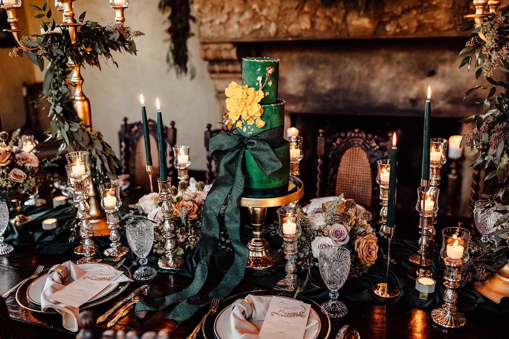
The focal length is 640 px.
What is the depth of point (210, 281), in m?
1.87
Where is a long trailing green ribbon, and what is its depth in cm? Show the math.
Pixel: (211, 224)
Opposite edges: (180, 322), (256, 133)
Size in pixels = √((256 − 180)² + (322 − 133)²) = 204 px
Actual size ≈ 58.5 cm
Distance = focal length × actual size / size in pixels = 640 × 58.5 / 204 = 183.5 cm
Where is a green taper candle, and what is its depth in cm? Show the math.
Pixel: (427, 138)
Opposite edges: (425, 179), (428, 87)
Size in pixels = √((428 − 425)² + (179 − 87)²) = 92 px
Actual size ≈ 25.8 cm
Distance = focal length × actual size / size in pixels = 640 × 25.8 / 92 = 179.5 cm
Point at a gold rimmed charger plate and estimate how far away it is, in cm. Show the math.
Pixel: (38, 309)
Opposite edges: (16, 299), (128, 285)
Size in pixels = √((128 − 16)² + (299 − 285)²) = 113 px
Actual size ≈ 31.5 cm
Distance = focal length × actual size / size in pixels = 640 × 31.5 / 113 = 178.4 cm
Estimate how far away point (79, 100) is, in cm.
222.2
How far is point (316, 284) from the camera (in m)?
1.82
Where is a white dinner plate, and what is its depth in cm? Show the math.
Pixel: (42, 281)
Opposite edges: (26, 290), (118, 282)
Size in pixels = √((118 − 26)² + (290 − 282)²) = 92 px
Actual size ≈ 25.9 cm
Distance = focal length × actual size / size in pixels = 640 × 25.9 / 92 = 180.2 cm
